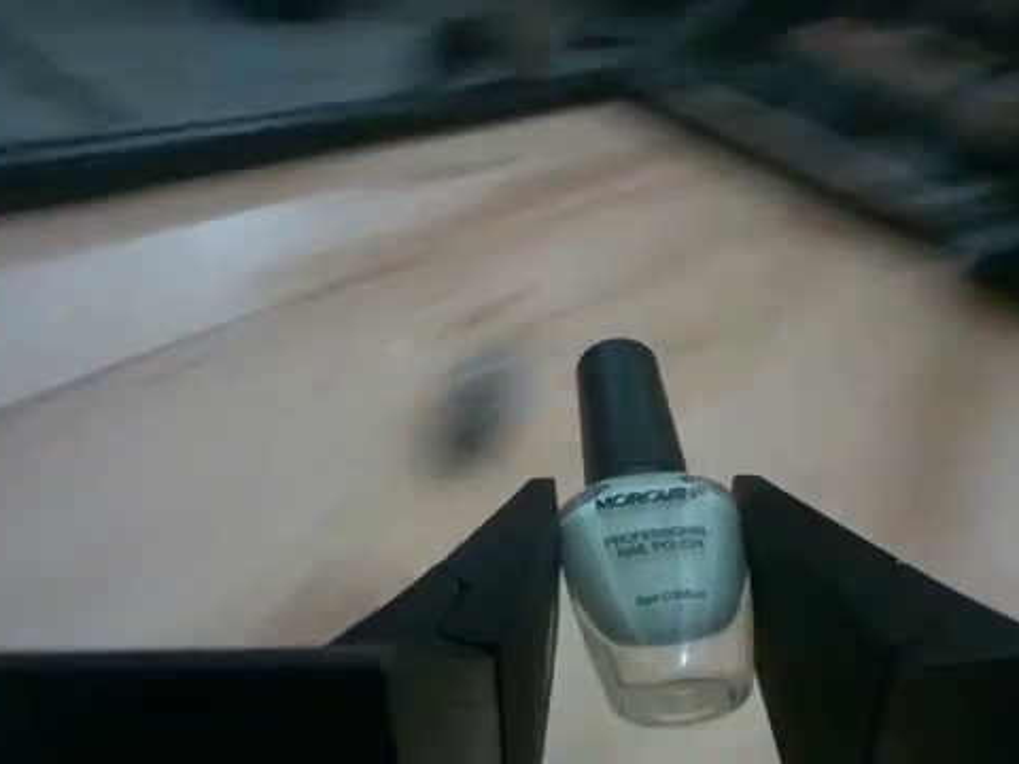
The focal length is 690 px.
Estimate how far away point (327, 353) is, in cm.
25.6
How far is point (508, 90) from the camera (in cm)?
51.8
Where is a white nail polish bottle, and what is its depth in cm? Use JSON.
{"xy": [657, 576], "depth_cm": 9.3}
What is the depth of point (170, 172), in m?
0.311
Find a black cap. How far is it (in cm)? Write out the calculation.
Position in the image: (629, 431)
Endpoints: (581, 414), (667, 402)
Apparent span = √((667 − 581)² + (414 − 402)²) = 87 px
Physical span ≈ 1.5 cm
Depth = focal length × physical span / apparent span = 690 × 1.5 / 87 = 11.9 cm
